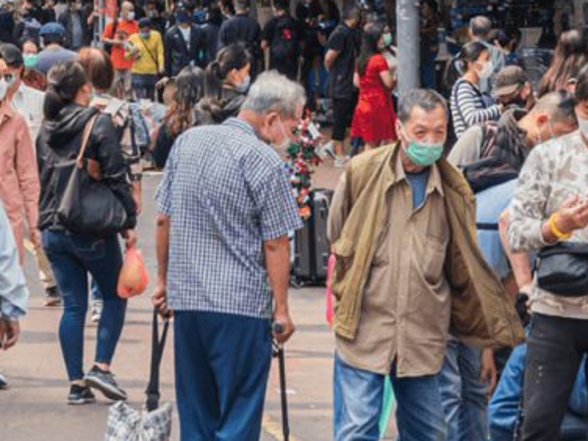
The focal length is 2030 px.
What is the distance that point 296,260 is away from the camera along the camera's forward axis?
14.6 meters

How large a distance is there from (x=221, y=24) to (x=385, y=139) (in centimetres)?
813

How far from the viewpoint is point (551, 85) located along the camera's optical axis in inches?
537

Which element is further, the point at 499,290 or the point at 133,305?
the point at 133,305

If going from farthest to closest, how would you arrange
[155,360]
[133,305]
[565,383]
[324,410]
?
[133,305] → [324,410] → [155,360] → [565,383]

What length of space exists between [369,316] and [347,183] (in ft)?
1.79

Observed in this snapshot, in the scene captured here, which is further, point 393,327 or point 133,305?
point 133,305

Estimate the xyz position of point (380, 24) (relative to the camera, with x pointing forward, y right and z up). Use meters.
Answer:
(21.63, 0.93, 2.10)

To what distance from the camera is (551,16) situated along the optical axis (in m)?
21.7

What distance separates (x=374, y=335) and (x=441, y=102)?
3.16 ft

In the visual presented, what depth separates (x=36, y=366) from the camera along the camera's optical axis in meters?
12.1

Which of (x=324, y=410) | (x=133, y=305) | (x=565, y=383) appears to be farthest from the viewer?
(x=133, y=305)

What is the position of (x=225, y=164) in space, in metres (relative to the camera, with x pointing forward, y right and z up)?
(8.11, -0.27, 0.22)

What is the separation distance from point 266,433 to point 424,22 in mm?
14094

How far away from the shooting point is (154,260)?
1636cm

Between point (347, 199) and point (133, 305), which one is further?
point (133, 305)

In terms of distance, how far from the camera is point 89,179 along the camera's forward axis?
10.8 meters

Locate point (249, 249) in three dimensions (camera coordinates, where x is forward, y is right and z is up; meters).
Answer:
(8.13, -0.18, -0.12)

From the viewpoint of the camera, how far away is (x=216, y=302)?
26.5ft

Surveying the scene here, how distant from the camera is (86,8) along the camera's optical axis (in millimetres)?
39770

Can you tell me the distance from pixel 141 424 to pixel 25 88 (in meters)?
6.97

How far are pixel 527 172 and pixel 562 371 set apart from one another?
2.54ft

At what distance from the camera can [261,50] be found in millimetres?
27781
